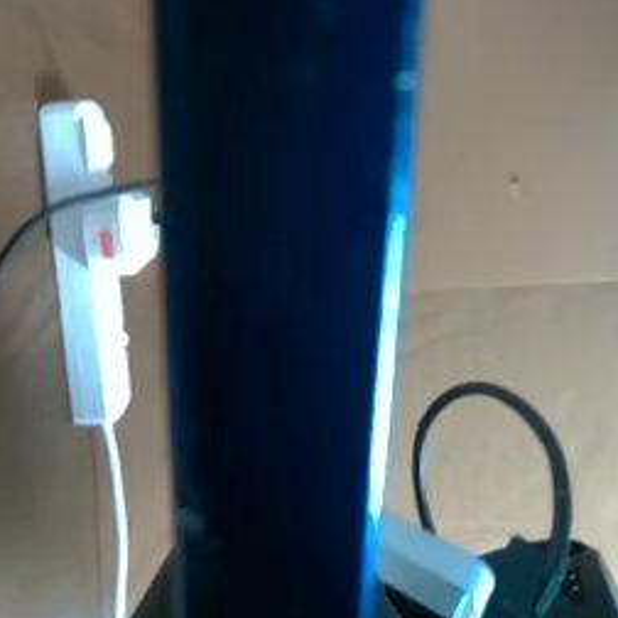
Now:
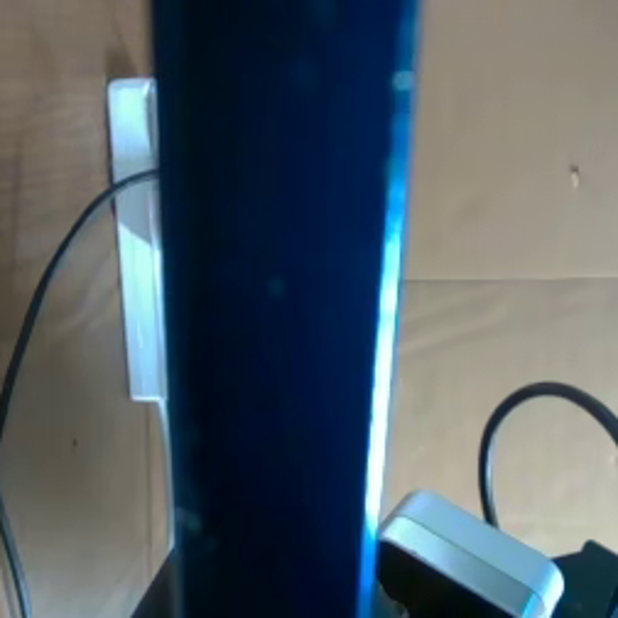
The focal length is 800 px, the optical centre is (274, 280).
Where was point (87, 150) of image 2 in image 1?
[16, 175]
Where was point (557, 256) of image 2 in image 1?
[502, 264]
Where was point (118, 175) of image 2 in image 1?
[52, 198]
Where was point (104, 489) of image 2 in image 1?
[47, 515]
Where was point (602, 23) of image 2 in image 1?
[535, 36]
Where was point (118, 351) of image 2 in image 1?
[59, 376]
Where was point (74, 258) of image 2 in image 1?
[6, 284]
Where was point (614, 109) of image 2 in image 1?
[550, 119]
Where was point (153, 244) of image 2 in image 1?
[91, 267]
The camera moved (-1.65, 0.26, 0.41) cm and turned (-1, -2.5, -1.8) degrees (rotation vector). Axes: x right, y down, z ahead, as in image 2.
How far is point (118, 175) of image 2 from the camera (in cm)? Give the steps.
In image 1: (52, 198)
Lens distortion: small
Corrected for the turn = (52, 198) rotated by (1, 2.5, 1.8) degrees = (92, 179)
Disparity in x = 92 - 118 = -26 px
Pixels from centre = 92 - 274 = -182 px
Depth = (focal length * move right - pixels from centre * move ahead) / disparity = (800 * (-1.65) - (-182) * 0.41) / (-26) = (-1320 - (-74.62)) / (-26) = -1245.38 / (-26) = 47.9 cm
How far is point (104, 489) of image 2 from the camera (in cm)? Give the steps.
In image 1: (47, 515)
Lens distortion: small
Corrected for the turn = (47, 515) rotated by (1, 2.5, 1.8) degrees = (78, 491)
Disparity in x = 78 - 104 = -26 px
Pixels from centre = 78 - 274 = -196 px
Depth = (focal length * move right - pixels from centre * move ahead) / disparity = (800 * (-1.65) - (-196) * 0.41) / (-26) = (-1320 - (-80.36)) / (-26) = -1239.64 / (-26) = 47.7 cm
